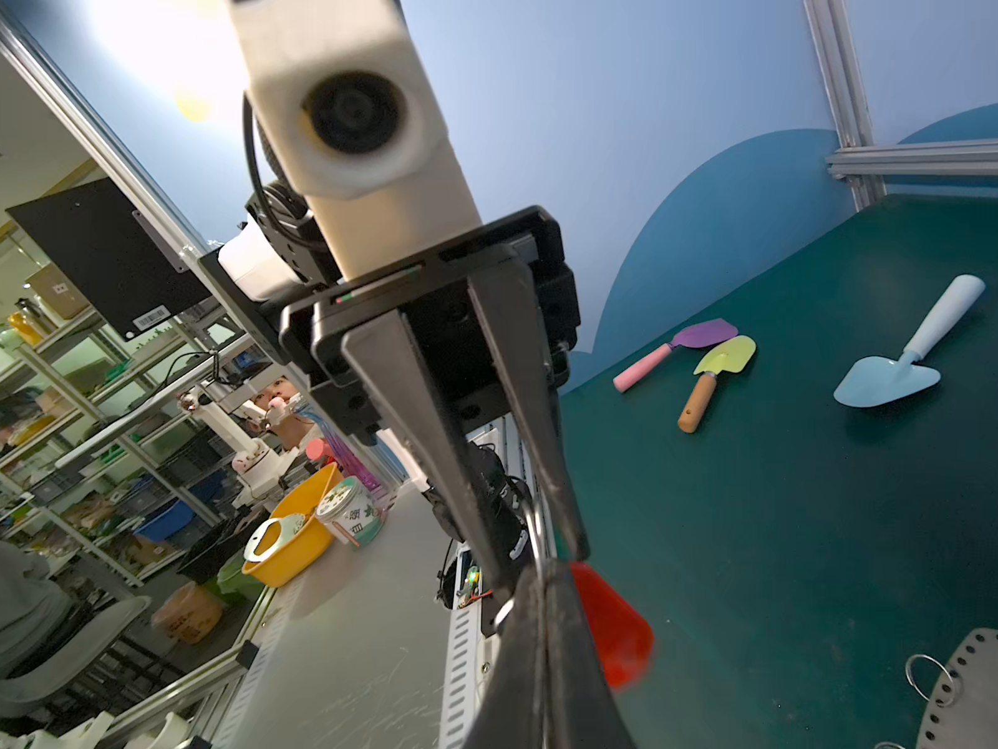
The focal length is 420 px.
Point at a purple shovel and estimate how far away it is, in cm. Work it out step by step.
Pixel: (713, 331)
Edges: (613, 380), (728, 323)
Span in pixels = √((728 − 613)² + (380 − 323)²) = 128 px
Physical span ≈ 19.9 cm
Depth = focal length × physical span ÷ span in pixels = 420 × 19.9 ÷ 128 = 65.3 cm
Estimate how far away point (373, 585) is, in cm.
63.3
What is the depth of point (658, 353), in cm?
67.0
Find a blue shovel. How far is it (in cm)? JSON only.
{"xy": [879, 381], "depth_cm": 42.9}
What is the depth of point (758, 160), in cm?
72.6
